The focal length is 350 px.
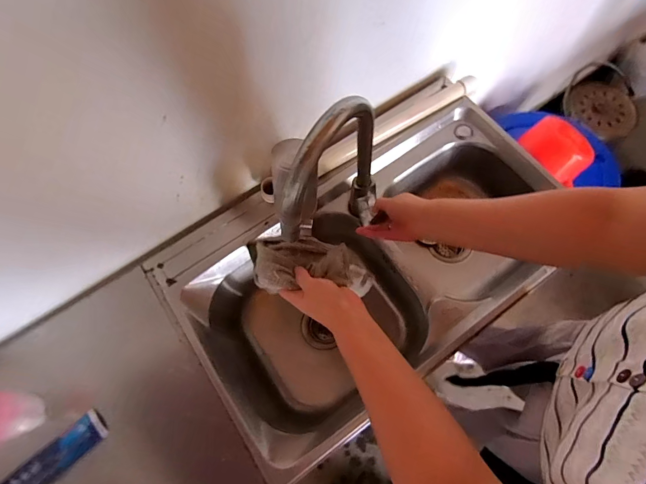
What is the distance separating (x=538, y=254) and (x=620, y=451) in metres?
0.241

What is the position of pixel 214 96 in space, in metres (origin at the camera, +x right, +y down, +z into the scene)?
(-0.197, -0.270, 0.670)

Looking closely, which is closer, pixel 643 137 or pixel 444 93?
pixel 444 93

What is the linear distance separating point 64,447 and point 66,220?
1.242 feet

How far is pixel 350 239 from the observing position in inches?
32.29

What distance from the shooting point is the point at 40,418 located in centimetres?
58.3

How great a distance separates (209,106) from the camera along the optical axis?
2.222 ft

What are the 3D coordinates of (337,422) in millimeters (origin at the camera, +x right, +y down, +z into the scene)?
(27, 325, 628)

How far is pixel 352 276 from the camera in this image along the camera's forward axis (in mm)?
523

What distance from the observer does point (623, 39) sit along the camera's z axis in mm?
1557

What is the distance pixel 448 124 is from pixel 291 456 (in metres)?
0.726

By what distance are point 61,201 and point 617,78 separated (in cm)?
192.9

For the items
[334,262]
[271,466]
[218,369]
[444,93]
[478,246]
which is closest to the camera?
[478,246]

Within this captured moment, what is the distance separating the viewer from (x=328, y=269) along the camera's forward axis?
49.7cm

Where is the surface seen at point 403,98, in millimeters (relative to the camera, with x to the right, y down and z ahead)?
(183, -321, 779)

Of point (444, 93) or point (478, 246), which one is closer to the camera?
point (478, 246)

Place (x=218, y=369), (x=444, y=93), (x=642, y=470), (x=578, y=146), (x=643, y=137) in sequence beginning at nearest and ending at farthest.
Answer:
1. (x=642, y=470)
2. (x=218, y=369)
3. (x=444, y=93)
4. (x=578, y=146)
5. (x=643, y=137)

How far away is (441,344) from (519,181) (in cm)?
44.5

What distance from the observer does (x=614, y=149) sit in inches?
52.97

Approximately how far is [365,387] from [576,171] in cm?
89.5

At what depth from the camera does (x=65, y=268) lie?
2.306 ft

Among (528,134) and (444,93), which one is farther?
(528,134)

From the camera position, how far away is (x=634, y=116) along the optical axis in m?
1.392
